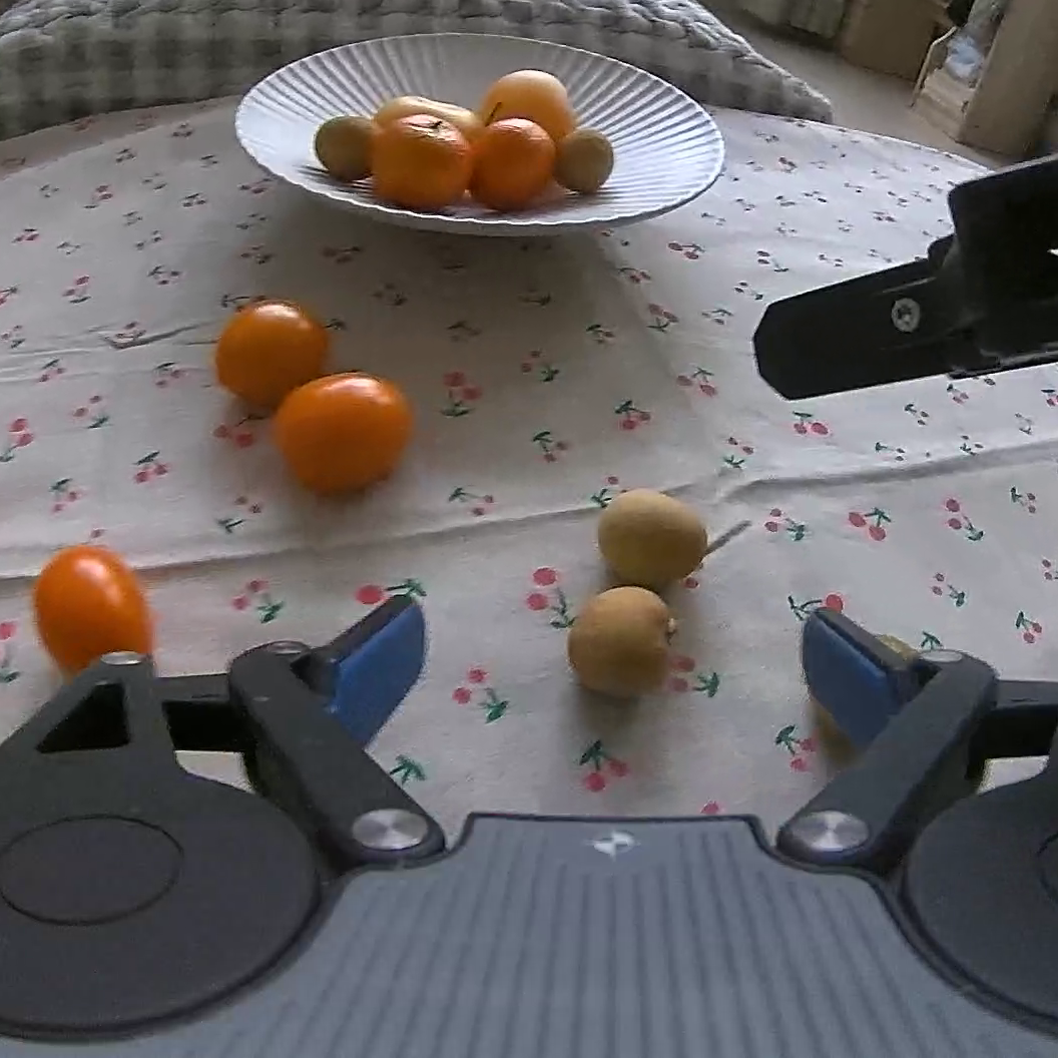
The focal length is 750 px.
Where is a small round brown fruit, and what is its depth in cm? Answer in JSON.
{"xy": [620, 634], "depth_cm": 16.5}
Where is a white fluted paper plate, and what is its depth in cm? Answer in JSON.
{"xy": [664, 137], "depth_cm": 32.7}
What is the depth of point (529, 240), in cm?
30.4
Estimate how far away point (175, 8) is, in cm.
32.2
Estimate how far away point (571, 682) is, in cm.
17.6
